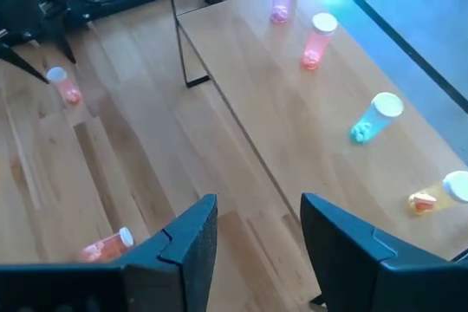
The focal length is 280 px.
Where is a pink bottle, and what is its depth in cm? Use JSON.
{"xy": [56, 74], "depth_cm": 43.2}
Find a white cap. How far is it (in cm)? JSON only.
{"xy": [463, 186], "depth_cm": 22.6}
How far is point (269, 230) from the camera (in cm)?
41.2
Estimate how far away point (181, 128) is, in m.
0.472
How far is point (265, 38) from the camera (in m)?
0.366
